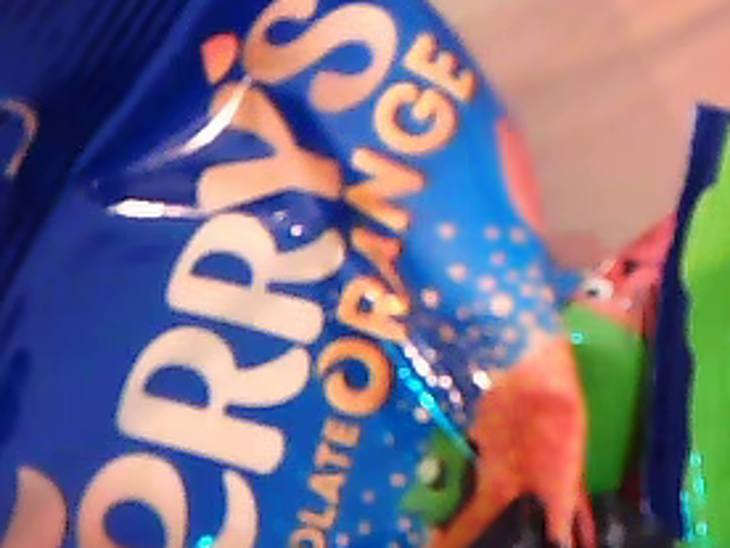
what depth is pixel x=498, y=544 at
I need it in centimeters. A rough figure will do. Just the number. 12
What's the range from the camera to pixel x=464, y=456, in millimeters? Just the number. 123
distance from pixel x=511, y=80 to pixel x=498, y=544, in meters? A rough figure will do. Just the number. 0.08
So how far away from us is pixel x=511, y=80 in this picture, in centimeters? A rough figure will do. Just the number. 17
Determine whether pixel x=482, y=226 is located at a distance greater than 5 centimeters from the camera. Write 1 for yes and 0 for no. 1
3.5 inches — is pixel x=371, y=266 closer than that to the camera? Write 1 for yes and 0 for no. 0
